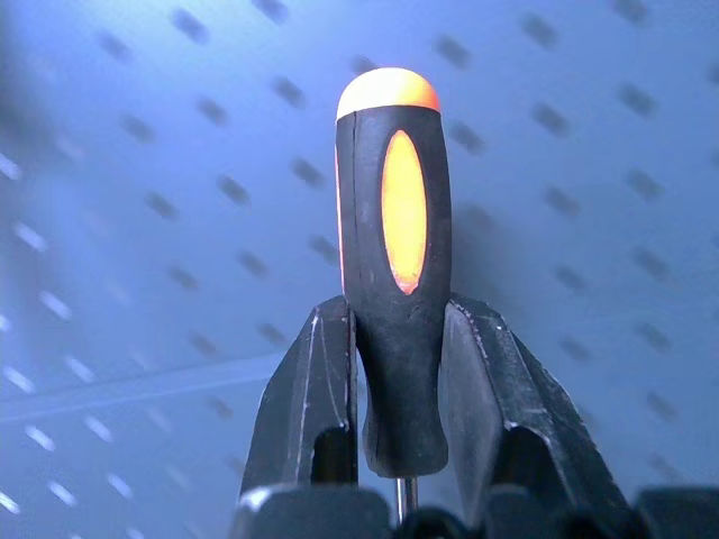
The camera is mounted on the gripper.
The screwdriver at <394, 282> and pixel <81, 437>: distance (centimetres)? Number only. 18.5
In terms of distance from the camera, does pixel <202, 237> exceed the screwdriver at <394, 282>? Yes.
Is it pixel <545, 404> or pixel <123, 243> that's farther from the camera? pixel <123, 243>
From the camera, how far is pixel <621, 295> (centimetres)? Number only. 16.5
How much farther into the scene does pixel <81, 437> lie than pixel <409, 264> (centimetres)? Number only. 10.7
